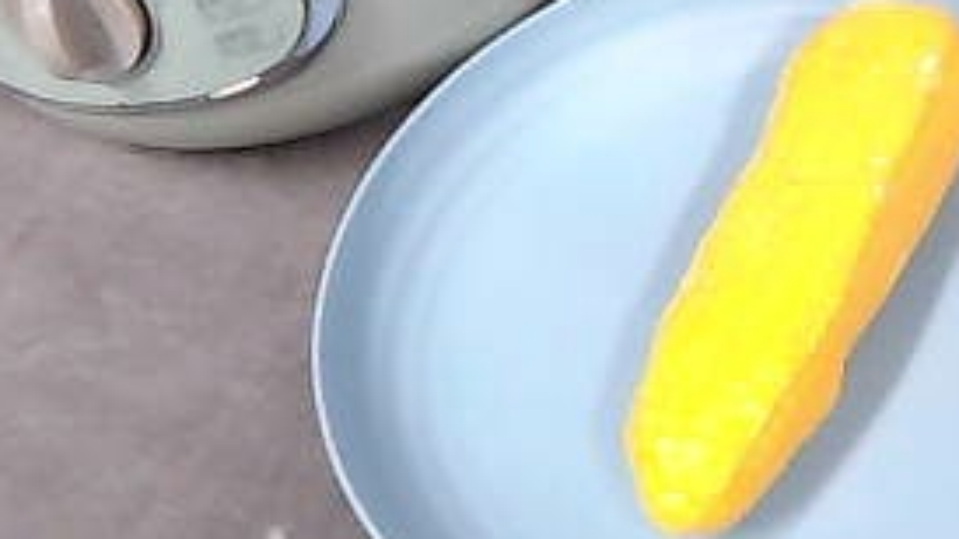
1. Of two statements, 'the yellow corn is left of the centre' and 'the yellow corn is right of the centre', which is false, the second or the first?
The first.
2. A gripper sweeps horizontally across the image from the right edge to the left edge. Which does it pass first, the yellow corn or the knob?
The yellow corn.
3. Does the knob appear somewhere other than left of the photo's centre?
No.
